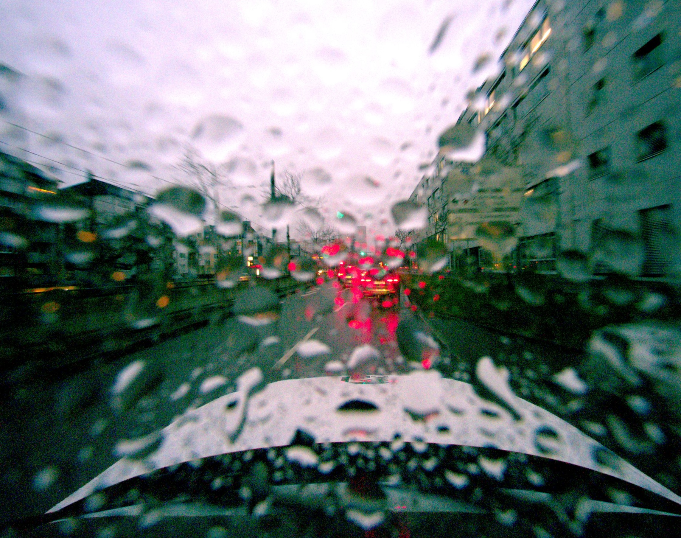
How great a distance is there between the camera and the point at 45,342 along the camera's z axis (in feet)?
17.0

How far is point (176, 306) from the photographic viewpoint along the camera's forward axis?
8.52 meters

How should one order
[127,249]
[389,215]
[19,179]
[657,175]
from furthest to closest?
[127,249]
[657,175]
[389,215]
[19,179]

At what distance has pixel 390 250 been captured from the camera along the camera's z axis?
12384 millimetres

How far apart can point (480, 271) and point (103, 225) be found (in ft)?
187

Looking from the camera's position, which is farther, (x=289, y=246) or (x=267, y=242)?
(x=267, y=242)

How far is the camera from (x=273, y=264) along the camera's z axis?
18.6 meters

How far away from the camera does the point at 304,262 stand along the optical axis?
26.6m

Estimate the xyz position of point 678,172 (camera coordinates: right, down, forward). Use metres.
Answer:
(13.15, -3.68, 10.24)

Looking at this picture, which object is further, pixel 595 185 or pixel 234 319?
pixel 595 185

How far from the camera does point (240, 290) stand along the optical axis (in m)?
12.8

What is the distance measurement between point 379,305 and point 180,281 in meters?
7.32

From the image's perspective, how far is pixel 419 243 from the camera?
1011 cm

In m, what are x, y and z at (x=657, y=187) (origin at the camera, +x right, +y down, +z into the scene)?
(13.23, -3.35, 11.04)

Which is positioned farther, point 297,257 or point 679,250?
point 297,257

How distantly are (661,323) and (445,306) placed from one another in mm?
7868

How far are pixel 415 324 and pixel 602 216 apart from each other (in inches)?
461

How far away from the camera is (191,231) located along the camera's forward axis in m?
72.6

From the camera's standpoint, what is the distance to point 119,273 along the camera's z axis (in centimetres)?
5081

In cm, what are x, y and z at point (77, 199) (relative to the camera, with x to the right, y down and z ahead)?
(-4235, -1123, 5005)

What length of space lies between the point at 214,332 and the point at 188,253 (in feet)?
239

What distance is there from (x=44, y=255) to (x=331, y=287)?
41334mm

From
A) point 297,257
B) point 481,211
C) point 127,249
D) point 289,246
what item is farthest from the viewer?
point 127,249
